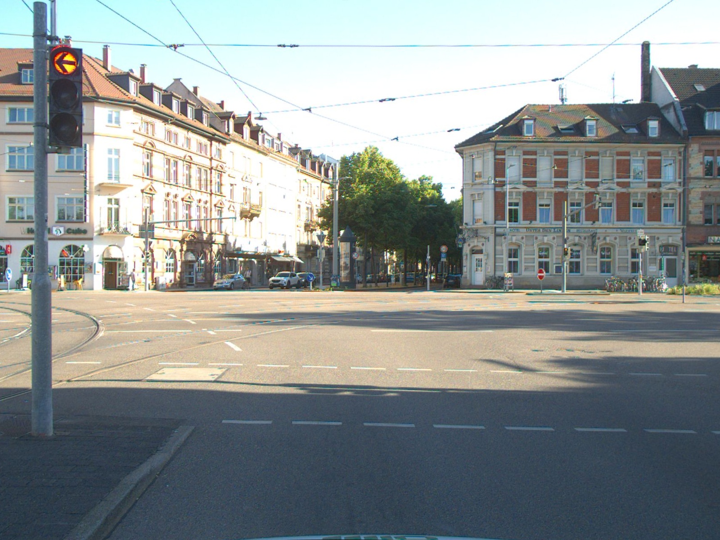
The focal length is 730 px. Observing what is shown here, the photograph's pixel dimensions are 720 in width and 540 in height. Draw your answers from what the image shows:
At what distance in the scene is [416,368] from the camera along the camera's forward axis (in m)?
10.8

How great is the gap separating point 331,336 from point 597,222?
47781mm

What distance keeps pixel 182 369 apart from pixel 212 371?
1.72ft

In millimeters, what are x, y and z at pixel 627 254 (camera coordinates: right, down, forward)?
(21351, -1153, 58509)

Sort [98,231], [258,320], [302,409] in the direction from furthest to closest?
[98,231] > [258,320] > [302,409]

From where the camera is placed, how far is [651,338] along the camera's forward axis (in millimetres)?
15806

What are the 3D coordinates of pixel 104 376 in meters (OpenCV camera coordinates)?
(-3.30, 1.32, 9.33)

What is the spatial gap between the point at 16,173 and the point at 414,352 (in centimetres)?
5239

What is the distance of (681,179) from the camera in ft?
193

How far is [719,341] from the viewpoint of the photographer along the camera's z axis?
15486 mm

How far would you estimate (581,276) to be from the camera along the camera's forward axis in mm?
58286

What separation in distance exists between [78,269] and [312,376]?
189ft

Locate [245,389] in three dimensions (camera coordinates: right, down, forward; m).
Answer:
(-1.36, 1.36, 8.64)

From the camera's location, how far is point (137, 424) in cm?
675

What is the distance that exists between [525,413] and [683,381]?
350cm

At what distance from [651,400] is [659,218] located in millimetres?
54400

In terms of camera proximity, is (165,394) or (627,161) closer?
(165,394)

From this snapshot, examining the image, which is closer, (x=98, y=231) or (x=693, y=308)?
(x=693, y=308)

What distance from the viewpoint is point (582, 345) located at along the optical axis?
46.8 feet

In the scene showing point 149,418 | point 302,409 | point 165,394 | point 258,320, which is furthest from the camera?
point 258,320

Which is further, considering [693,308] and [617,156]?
[617,156]

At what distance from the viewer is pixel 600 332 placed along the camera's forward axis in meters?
17.1

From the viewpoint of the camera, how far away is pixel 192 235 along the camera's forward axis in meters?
68.2
